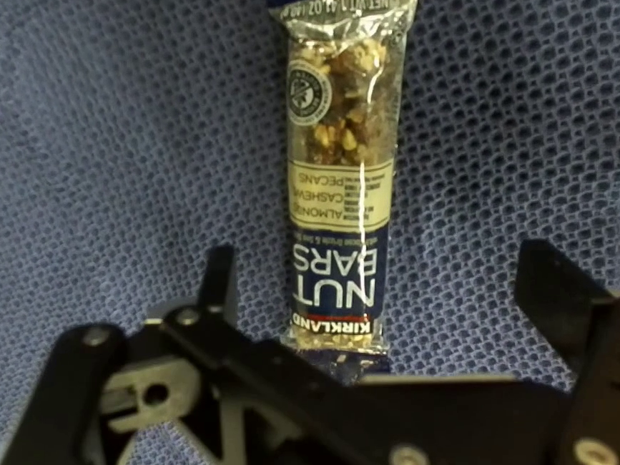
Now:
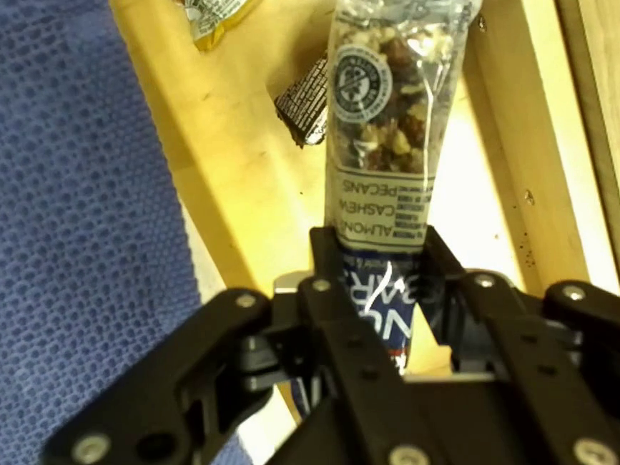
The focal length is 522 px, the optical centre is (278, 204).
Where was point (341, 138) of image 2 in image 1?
moved
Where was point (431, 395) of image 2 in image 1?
on the gripper
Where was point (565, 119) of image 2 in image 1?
out of view
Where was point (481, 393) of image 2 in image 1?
on the gripper
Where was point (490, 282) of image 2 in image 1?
on the gripper
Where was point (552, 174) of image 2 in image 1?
out of view
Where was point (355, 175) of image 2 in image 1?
moved
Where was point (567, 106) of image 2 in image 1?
out of view
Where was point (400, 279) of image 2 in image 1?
moved
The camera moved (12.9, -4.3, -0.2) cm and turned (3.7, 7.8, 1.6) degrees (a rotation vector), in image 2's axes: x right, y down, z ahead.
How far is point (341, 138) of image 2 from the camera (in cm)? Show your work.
In image 1: it moved, so can't triangulate
Depth: about 14.4 cm
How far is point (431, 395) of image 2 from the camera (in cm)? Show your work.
In image 1: it moves with the camera, so can't triangulate
Depth: about 9.1 cm
